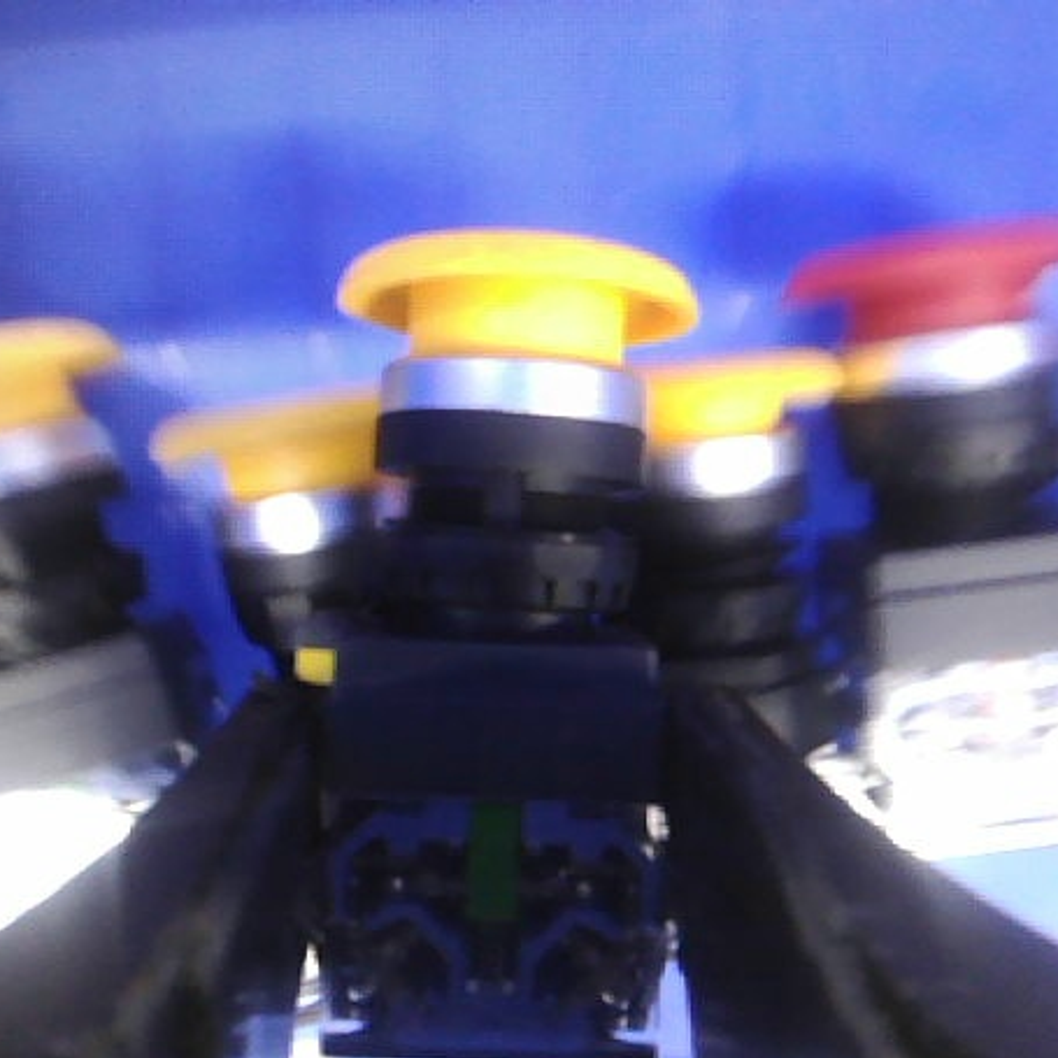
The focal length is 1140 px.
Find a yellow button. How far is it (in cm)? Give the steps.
Pixel: (475, 291)
Edge pixels: (341, 287), (696, 304)
Apparent size = √((696 − 341)² + (304 − 287)²) = 355 px
True size ≈ 3.7 cm
Depth = focal length × true size ÷ apparent size = 1140 × 3.7 ÷ 355 = 11.9 cm
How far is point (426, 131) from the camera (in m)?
0.19
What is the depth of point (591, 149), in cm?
18.7
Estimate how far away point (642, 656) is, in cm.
11.0
